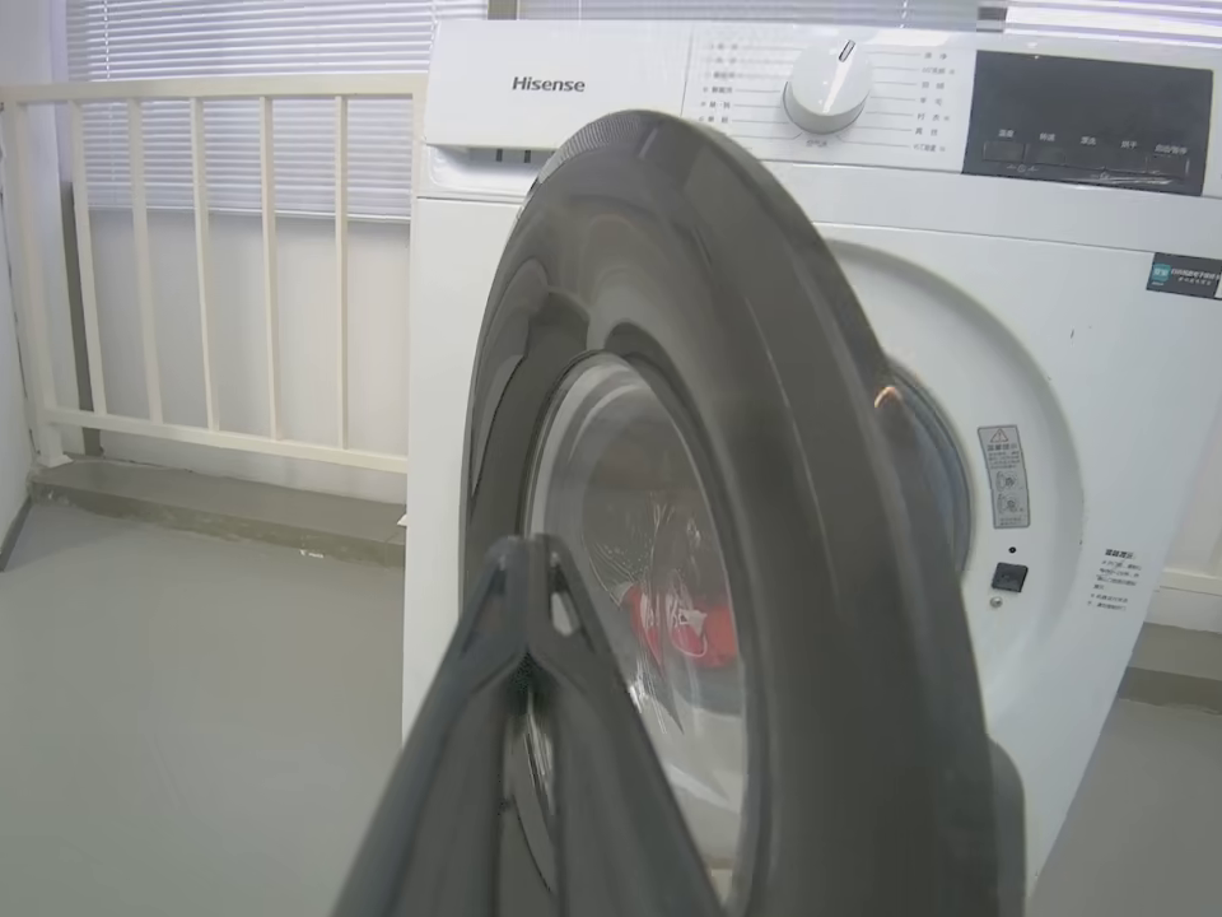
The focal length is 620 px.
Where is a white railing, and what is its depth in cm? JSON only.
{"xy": [341, 87], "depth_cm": 139.8}
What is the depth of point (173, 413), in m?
1.76
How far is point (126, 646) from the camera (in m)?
1.18
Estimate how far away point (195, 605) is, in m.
1.35
